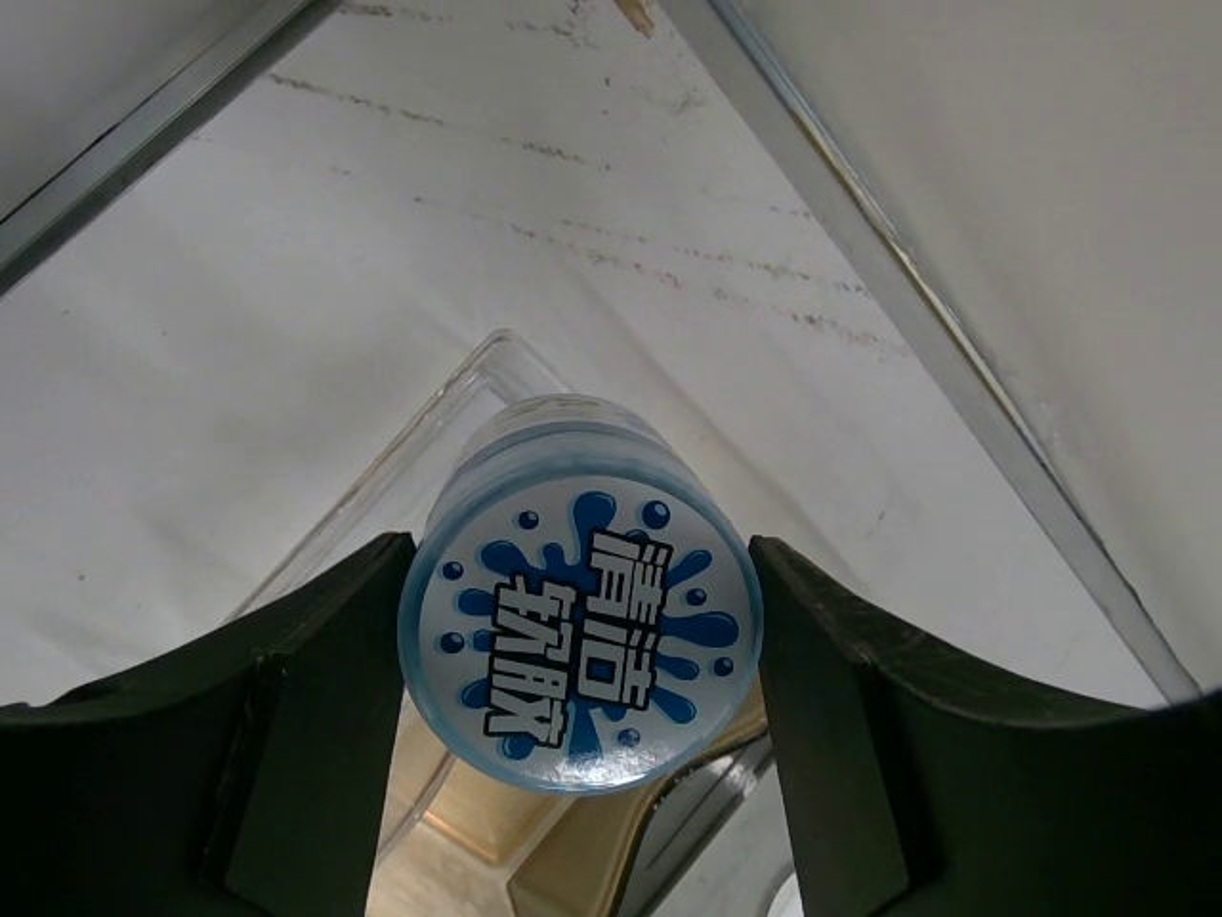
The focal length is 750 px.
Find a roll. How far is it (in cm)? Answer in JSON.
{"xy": [579, 640], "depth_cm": 12.5}
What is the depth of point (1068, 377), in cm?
32.5
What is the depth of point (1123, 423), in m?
0.321
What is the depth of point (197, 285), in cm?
24.4
